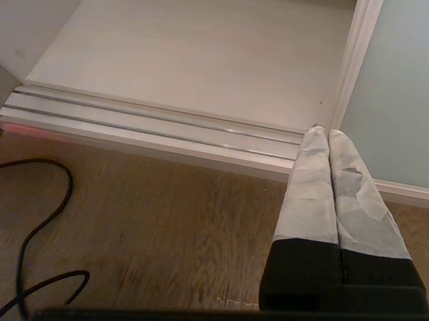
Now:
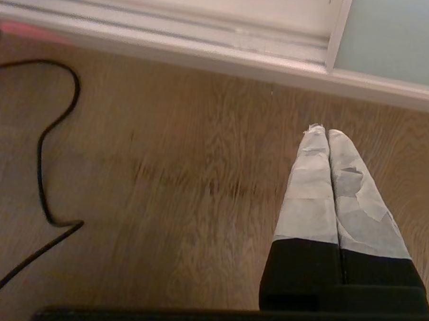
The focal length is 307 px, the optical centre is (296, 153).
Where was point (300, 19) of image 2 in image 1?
[293, 120]
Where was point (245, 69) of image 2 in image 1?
[239, 166]
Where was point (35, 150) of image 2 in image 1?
[18, 254]
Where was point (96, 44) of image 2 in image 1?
[94, 143]
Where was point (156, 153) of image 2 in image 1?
[144, 255]
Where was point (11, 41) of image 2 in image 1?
[12, 141]
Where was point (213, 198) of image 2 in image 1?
[201, 305]
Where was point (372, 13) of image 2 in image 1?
[360, 132]
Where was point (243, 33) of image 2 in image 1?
[237, 134]
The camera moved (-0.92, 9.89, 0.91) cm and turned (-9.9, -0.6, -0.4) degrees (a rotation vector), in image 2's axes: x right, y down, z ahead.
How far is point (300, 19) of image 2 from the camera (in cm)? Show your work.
Same point in image 1: (293, 120)
Lens distortion: small
With the camera's turn undone = (293, 120) rotated by (9.9, 0.6, 0.4) degrees = (297, 65)
Disparity in y = 65 - 19 = 46 px
Pixels from centre = 65 - 153 = -88 px
Depth = (focal length · move down - pixels from centre · move ahead) / disparity = (307 · 9.89 - (-88) · 0.91) / 46 = (3036.23 - (-80.08)) / 46 = 3116.31 / 46 = 67.7 cm
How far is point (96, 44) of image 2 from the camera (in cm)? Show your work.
Same point in image 1: (94, 143)
Lens distortion: small
With the camera's turn undone = (94, 143) rotated by (9.9, 0.6, 0.4) degrees = (95, 88)
Disparity in y = 88 - 44 = 44 px
Pixels from centre = 88 - 153 = -65 px
Depth = (focal length · move down - pixels from centre · move ahead) / disparity = (307 · 9.89 - (-65) · 0.91) / 44 = (3036.23 - (-59.15)) / 44 = 3095.38 / 44 = 70.3 cm
